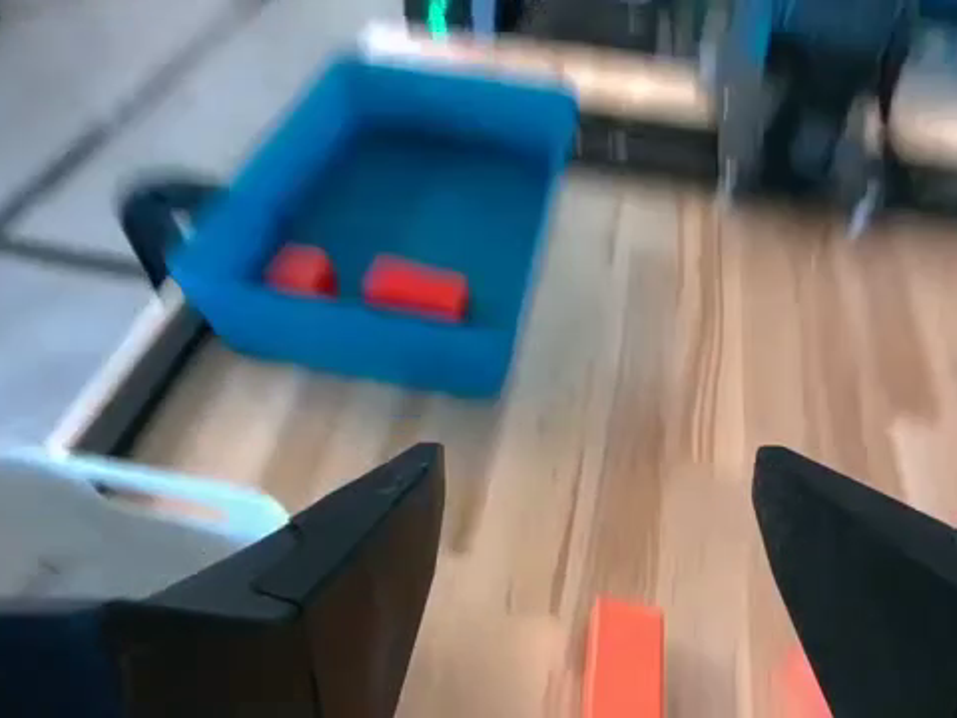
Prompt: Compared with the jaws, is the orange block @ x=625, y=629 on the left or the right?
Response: Right.

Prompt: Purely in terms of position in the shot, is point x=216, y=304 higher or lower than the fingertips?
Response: Higher.

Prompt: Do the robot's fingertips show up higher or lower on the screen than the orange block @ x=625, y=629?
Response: Higher.

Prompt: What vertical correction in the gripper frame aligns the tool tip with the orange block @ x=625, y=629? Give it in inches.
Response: Down 5.4 in.

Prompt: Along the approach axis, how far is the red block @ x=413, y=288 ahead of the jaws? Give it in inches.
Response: 11.3 in.

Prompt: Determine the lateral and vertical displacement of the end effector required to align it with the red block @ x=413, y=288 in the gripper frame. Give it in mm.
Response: Left 95 mm and down 34 mm.

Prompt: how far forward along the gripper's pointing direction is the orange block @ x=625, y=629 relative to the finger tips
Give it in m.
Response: 0.116 m.

